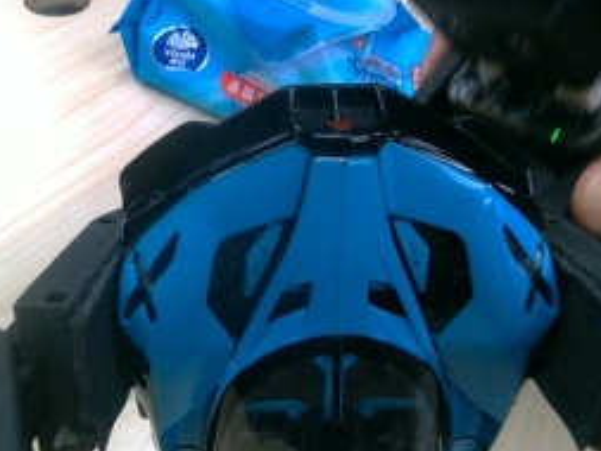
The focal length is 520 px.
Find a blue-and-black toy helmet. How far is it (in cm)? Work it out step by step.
Location: (338, 305)
Edges: (119, 287), (554, 287)
Span in pixels = 554 - 119 = 435 px
Real span ~ 6.1 cm
Distance from the camera = focal length * real span / span in pixels = 520 * 6.1 / 435 = 7.3 cm
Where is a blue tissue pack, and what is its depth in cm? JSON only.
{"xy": [236, 27], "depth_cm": 29.4}
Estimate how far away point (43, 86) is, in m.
0.332
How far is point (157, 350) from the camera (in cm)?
7.2
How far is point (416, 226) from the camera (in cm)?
6.7
